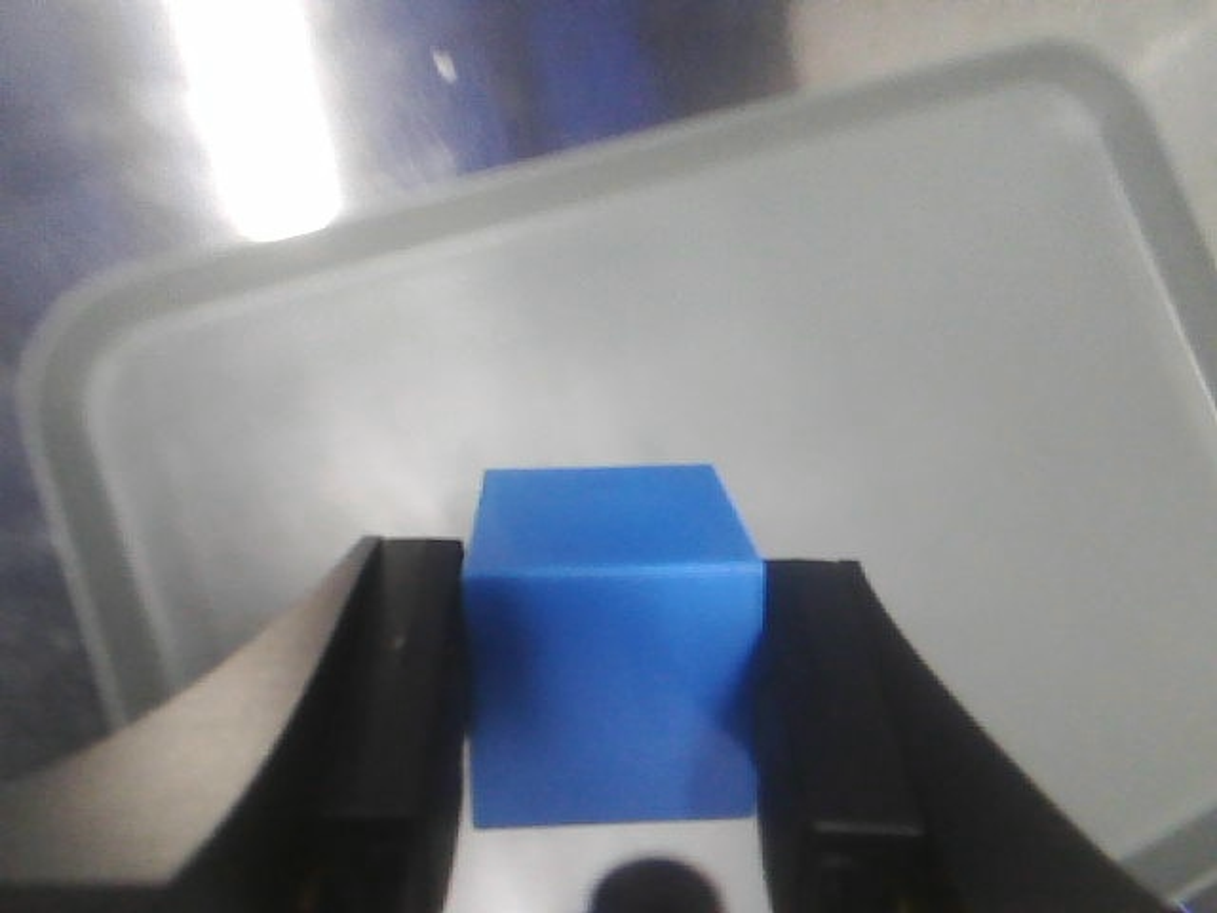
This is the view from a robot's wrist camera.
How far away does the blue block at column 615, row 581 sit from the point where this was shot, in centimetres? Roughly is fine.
Roughly 11 centimetres from the viewpoint.
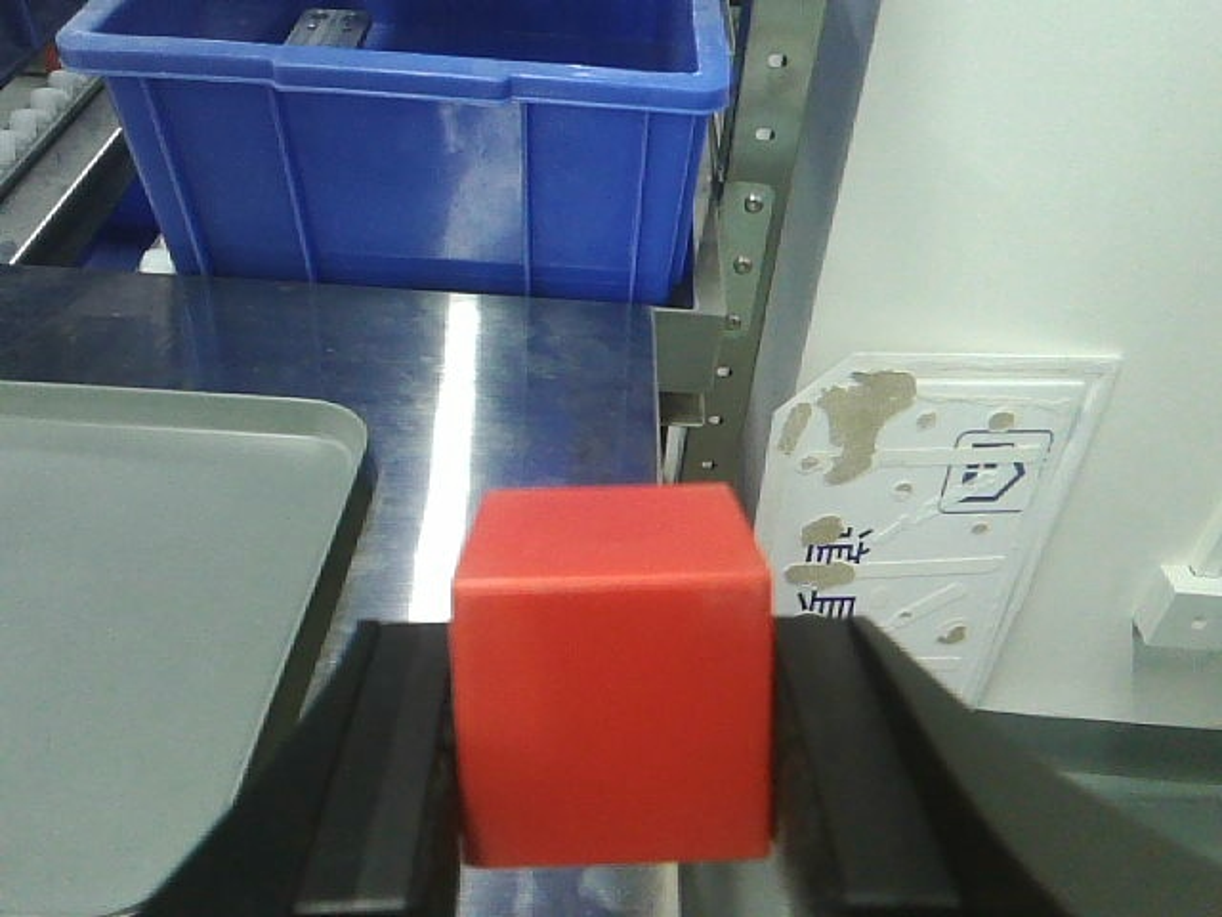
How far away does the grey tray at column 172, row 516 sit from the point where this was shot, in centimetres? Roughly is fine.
Roughly 39 centimetres from the viewpoint.
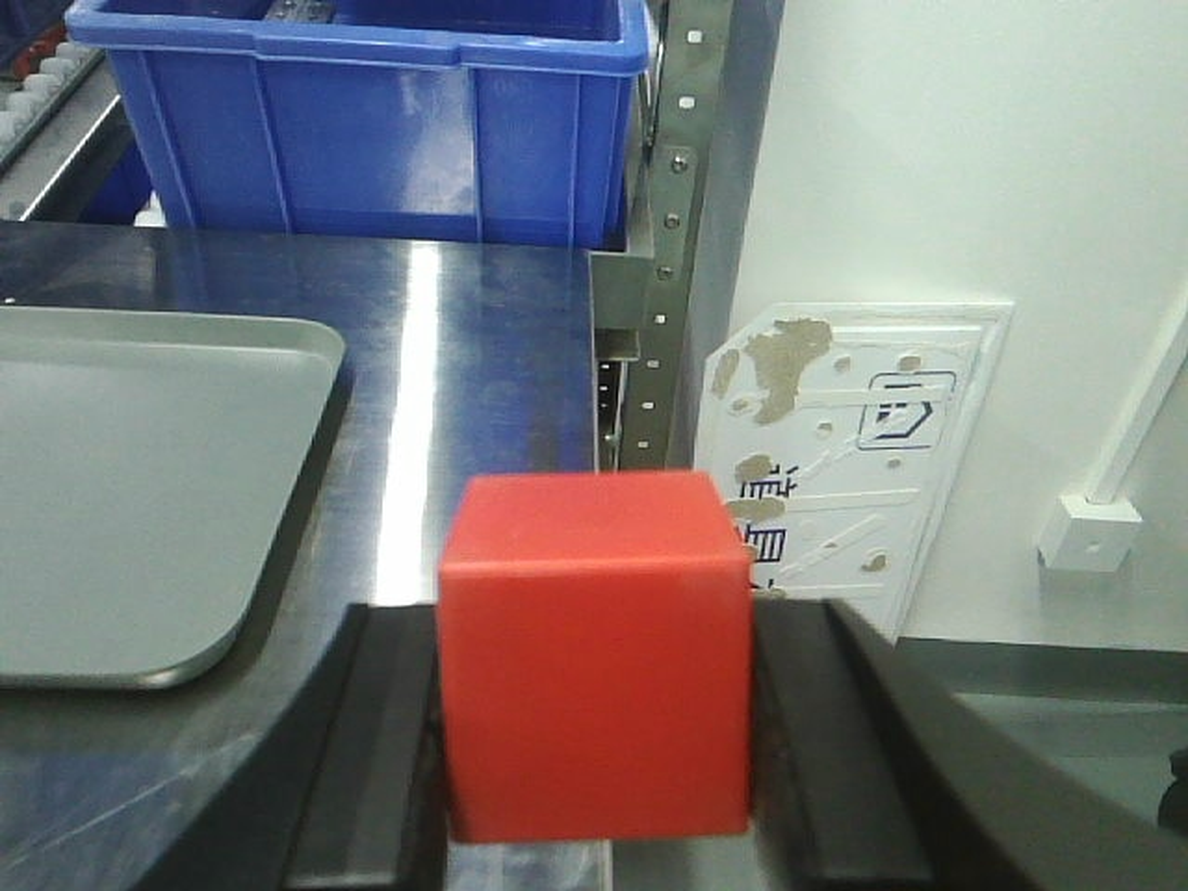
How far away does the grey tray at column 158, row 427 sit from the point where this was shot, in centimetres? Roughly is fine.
Roughly 44 centimetres from the viewpoint.
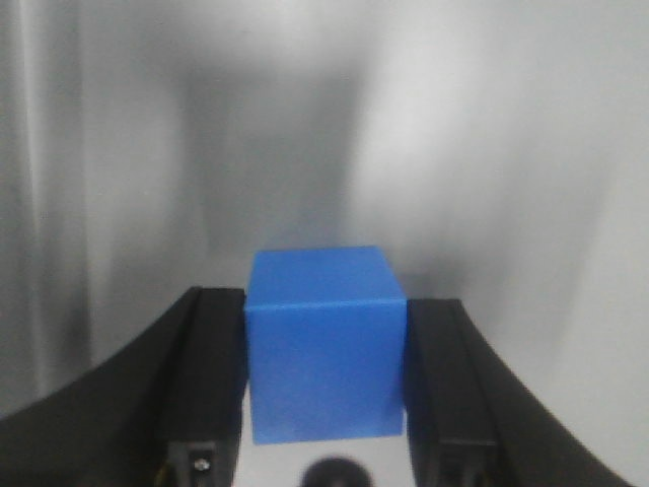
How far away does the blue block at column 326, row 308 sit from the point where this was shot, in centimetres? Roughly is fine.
Roughly 11 centimetres from the viewpoint.
